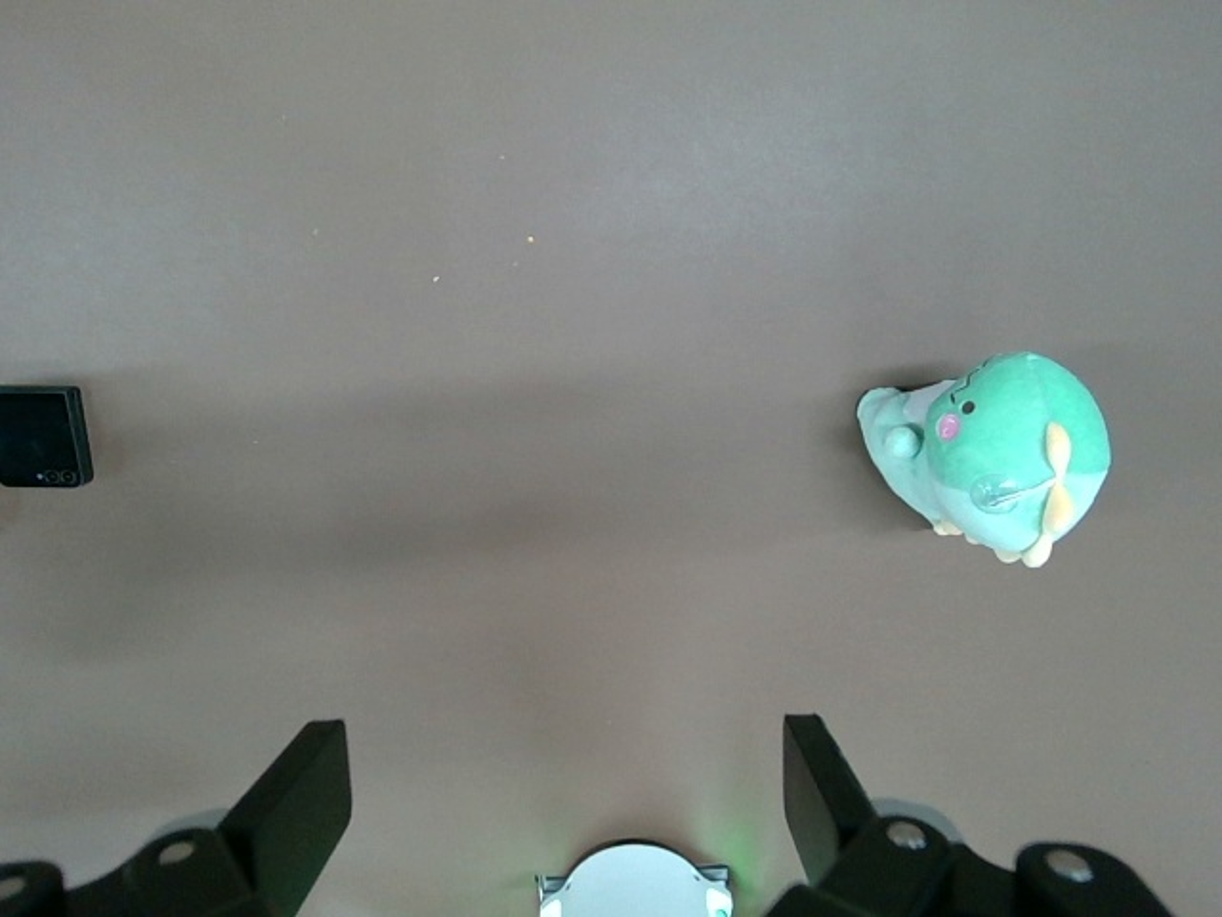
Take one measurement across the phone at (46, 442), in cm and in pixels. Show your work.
True size: about 8.7 cm
Endpoints: (46, 386), (46, 488)
Size in pixels = 488 - 386 = 102 px
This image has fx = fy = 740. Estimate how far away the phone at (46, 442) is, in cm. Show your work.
Depth = focal length * true size / size in pixels = 740 * 8.7 / 102 = 63.1 cm
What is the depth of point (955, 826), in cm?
70.0
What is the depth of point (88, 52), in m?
0.539
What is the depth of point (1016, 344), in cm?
58.4
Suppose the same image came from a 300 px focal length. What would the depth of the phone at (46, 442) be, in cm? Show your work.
Depth = focal length * true size / size in pixels = 300 * 8.7 / 102 = 25.6 cm
